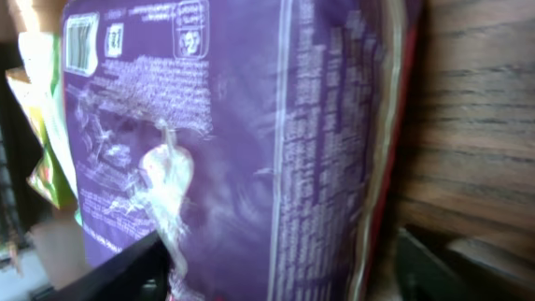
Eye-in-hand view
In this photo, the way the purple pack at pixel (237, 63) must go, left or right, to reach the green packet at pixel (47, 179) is left.
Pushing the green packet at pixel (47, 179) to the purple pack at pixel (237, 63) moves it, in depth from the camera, closer
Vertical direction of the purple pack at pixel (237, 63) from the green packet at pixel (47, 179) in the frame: up
